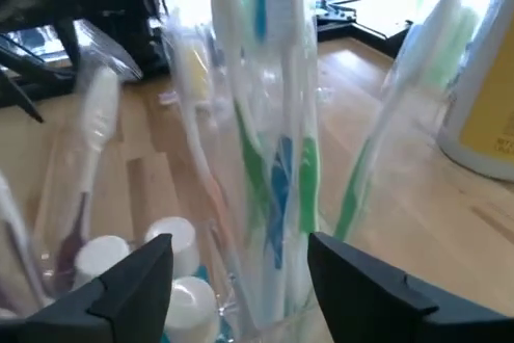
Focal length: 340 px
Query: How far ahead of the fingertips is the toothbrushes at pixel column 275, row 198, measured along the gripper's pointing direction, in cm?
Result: 4.8
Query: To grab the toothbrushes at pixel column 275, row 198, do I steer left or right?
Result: right
